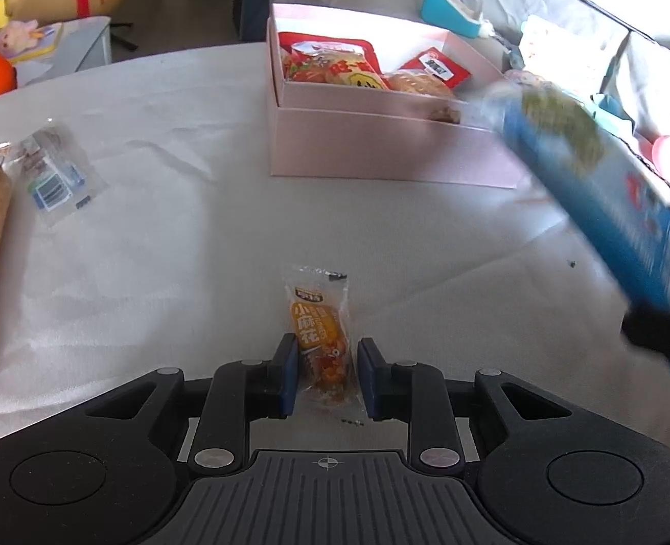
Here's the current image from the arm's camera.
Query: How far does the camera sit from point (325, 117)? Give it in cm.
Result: Approximately 21.0 centimeters
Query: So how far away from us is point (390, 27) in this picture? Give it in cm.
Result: Approximately 33.7 centimeters
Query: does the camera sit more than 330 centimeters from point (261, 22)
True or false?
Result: False
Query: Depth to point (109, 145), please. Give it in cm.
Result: Approximately 23.2 centimeters
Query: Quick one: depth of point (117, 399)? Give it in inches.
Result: Approximately 3.0 inches
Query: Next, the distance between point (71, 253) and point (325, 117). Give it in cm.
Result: Approximately 16.5 centimeters
